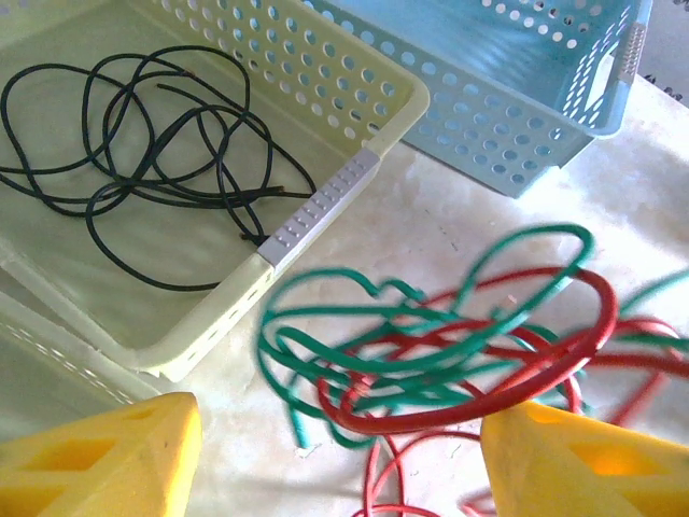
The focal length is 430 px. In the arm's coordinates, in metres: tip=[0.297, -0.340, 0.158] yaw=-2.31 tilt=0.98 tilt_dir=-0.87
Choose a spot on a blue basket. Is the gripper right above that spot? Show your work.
Blue basket: at (517, 108)
Going straight down, the gripper lands at: (284, 463)
Error right in the image ≈ 0.119 m
Error up in the image ≈ 0.192 m
Image right, in the arm's axes = (cos(yaw), sin(yaw)) = (cos(-2.31), sin(-2.31)) = (-0.674, -0.739)
Image up, in the arm's axes = (-sin(yaw), cos(yaw)) = (0.739, -0.674)
Move = error right * image right + error up * image up = 0.119 * (-0.674, -0.739) + 0.192 * (0.739, -0.674) = (0.062, -0.217) m
Target = tip + move = (0.297, -0.340) + (0.062, -0.217) = (0.359, -0.557) m
Length of the move = sqrt(0.062^2 + (-0.217)^2) = 0.226 m
Lined up (within 0.02 m)? 0.226 >= 0.02, so no
